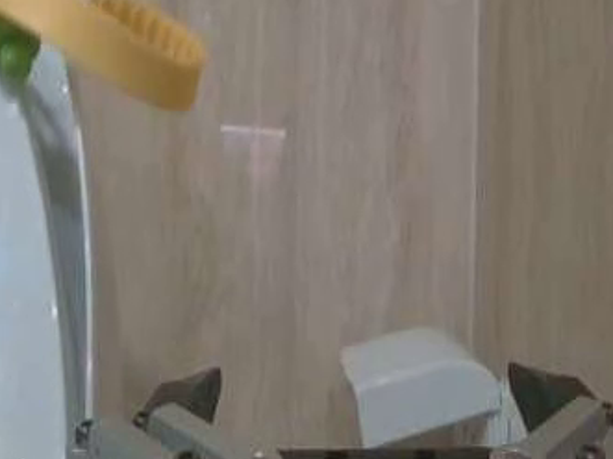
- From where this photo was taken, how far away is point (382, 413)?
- 47.3 cm.
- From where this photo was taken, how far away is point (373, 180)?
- 60.1 cm.
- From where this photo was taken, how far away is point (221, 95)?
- 57.7 cm.
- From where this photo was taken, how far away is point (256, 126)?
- 58.4 cm.
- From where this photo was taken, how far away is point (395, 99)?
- 59.9 cm.
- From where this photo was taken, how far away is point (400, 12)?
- 59.5 cm.
